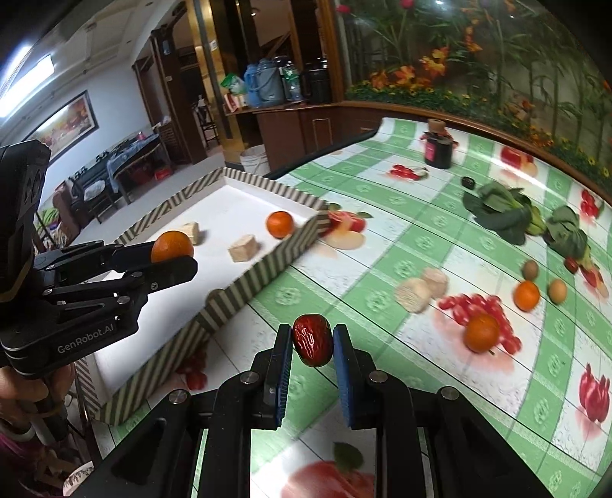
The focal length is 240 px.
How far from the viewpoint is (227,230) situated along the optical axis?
0.960 feet

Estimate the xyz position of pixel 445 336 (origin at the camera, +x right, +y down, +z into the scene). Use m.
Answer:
(0.113, 0.053, 0.166)

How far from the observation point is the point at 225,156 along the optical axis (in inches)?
83.52

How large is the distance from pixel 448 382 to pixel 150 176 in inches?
171.09

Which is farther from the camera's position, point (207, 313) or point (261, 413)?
point (207, 313)

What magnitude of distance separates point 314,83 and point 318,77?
49 mm

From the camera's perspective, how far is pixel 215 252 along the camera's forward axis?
26.8 centimetres

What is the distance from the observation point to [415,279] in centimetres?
18.0

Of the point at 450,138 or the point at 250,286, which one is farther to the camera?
the point at 450,138

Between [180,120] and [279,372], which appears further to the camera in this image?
[180,120]

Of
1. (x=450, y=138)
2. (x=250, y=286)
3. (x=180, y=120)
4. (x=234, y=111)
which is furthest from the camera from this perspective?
(x=180, y=120)

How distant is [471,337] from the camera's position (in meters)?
0.144

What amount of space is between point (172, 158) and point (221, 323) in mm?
4180

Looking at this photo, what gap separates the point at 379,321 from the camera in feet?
0.616

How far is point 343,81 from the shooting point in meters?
1.036

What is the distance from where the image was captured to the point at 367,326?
0.614 ft

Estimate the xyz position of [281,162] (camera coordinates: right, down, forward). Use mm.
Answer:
(-192, -798, 1580)

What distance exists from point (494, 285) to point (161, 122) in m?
4.770

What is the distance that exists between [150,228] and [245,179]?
16.5 centimetres

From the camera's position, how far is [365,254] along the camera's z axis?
0.241m

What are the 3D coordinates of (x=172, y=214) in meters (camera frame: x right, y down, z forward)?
(-0.213, -0.091, 0.320)

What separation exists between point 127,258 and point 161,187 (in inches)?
135.17

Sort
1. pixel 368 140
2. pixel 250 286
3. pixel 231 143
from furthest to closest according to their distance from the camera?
pixel 231 143 → pixel 368 140 → pixel 250 286
